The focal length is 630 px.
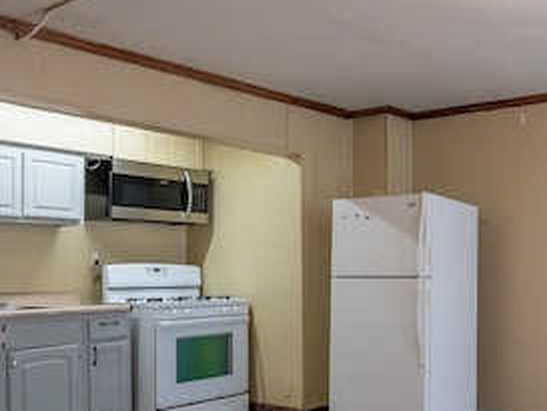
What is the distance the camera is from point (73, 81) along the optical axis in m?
3.71

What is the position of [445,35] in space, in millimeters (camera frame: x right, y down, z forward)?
(892, -879, 3228)

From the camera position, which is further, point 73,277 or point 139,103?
point 73,277

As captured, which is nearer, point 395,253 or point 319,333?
point 395,253

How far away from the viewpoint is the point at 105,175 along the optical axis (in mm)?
5035

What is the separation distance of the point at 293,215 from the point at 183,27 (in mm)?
1816

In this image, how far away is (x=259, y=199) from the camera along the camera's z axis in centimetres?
518

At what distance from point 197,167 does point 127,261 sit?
98cm

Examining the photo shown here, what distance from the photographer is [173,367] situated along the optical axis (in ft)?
15.0

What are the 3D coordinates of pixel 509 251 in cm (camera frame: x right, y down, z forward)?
(167, 32, 424)

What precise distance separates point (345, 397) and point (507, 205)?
1760 millimetres

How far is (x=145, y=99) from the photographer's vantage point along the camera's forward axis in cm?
396

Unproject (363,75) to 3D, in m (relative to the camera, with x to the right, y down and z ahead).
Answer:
(0.58, -0.81, 4.00)

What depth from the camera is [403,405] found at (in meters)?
3.73

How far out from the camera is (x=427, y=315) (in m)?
3.70

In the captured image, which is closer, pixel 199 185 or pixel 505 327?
pixel 505 327

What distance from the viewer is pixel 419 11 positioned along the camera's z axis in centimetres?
296

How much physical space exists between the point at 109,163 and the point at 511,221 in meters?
2.96

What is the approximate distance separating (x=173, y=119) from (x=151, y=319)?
4.70 ft

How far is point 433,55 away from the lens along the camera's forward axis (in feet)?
11.6

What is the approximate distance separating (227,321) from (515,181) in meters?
2.40
